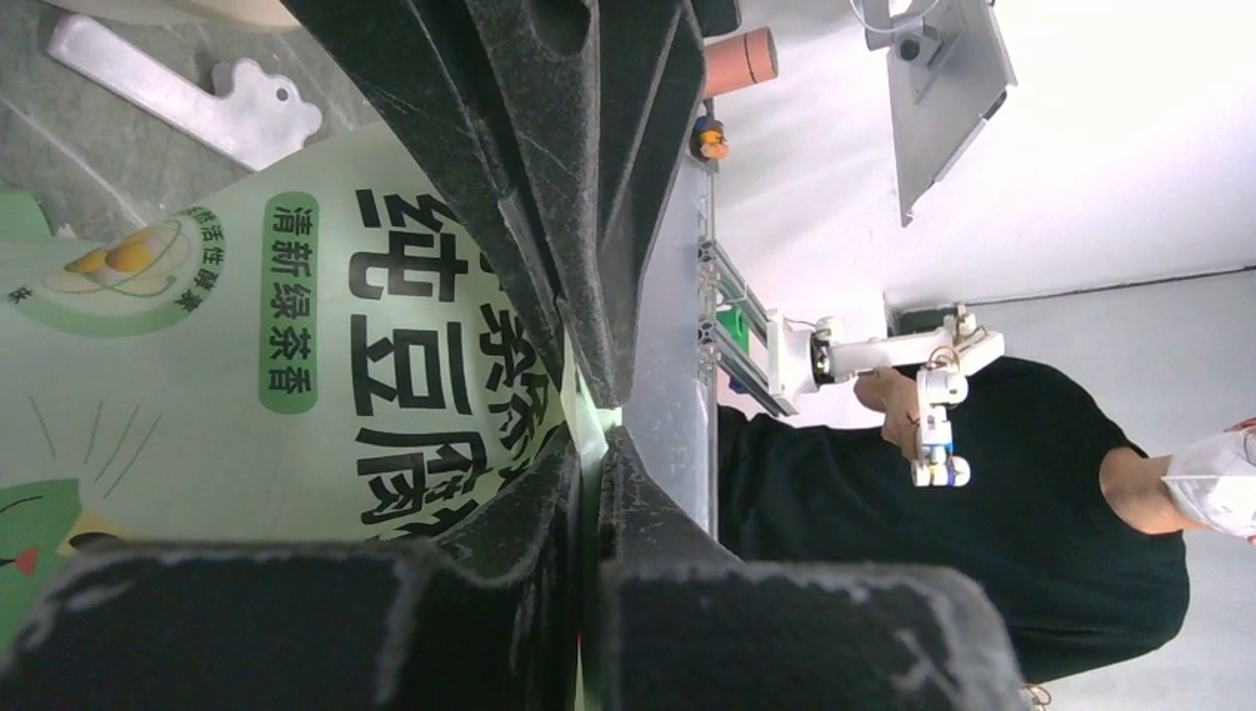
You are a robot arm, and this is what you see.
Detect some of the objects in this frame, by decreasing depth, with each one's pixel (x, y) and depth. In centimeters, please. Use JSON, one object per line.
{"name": "green plastic object", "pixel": [733, 320], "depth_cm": 93.2}
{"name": "gray metal panel", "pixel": [938, 111], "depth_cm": 74.2}

